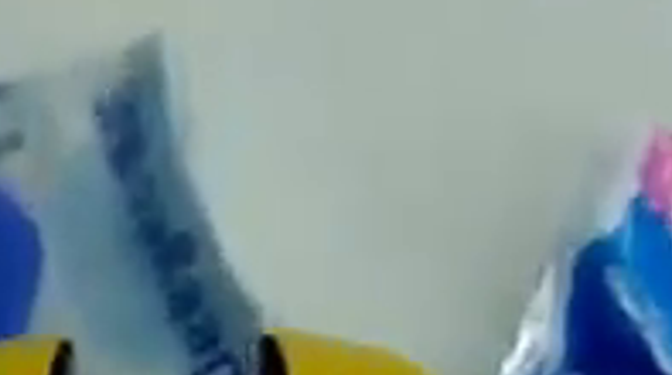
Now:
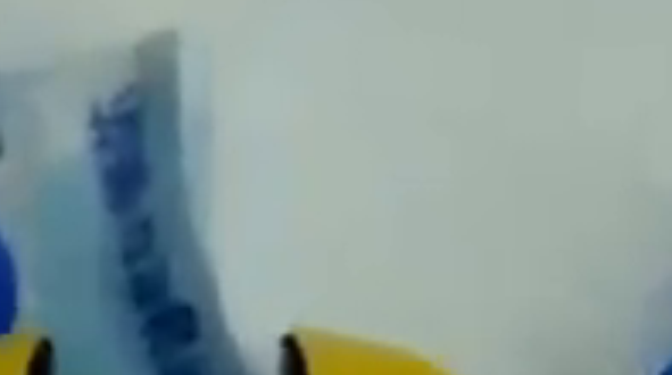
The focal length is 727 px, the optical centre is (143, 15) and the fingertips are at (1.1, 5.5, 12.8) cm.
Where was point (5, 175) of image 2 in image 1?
[25, 161]
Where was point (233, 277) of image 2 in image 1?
[222, 212]
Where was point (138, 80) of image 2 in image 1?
[131, 76]
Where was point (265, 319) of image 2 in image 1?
[252, 242]
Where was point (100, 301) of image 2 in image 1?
[114, 248]
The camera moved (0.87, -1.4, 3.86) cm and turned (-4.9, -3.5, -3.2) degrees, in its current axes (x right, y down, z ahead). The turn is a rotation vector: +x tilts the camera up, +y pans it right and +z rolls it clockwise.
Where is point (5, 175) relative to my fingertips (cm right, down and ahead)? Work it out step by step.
In image 1: (25, 161)
Lens distortion: small
Without the rotation = (25, 161) rotated by (4.9, 3.5, 3.2) degrees = (65, 91)
Parallax in y = 91 - 175 = -84 px
Pixels from centre = 91 - 15 = 76 px
Depth = (focal length * move down - pixels from centre * move ahead) / parallax = (727 * (-1.4) - 76 * 3.86) / (-84) = (-1017.8 - 293.36) / (-84) = -1311.16 / (-84) = 15.6 cm
Right of the camera ~ -3.1 cm
Down from the camera ~ 3.6 cm
Offset = (right, down, depth) - fingertips = (-3.1, 3.6, 15.6) - (1.1, 5.5, 12.8) = (-4.2, -1.9, 2.8) cm
Between the fingers? no
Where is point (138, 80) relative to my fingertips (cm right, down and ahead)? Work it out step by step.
In image 1: (131, 76)
Lens distortion: small
Without the rotation = (131, 76) rotated by (4.9, 3.5, 3.2) degrees = (174, 14)
Parallax in y = 14 - 80 = -66 px
Pixels from centre = 14 - 15 = -1 px
Depth = (focal length * move down - pixels from centre * move ahead) / parallax = (727 * (-1.4) - (-1) * 3.86) / (-66) = (-1017.8 - (-3.86)) / (-66) = -1013.94 / (-66) = 15.4 cm
Right of the camera = (x - centre x) * depth / focal length = (138 - 143) * 15.4 / 727 = -0.1 cm
Down from the camera = (y - centre y) * depth / focal length = (80 - 15) * 15.4 / 727 = 1.4 cm
Offset = (right, down, depth) - fingertips = (-0.1, 1.4, 15.4) - (1.1, 5.5, 12.8) = (-1.2, -4.1, 2.6) cm
Between the fingers? no
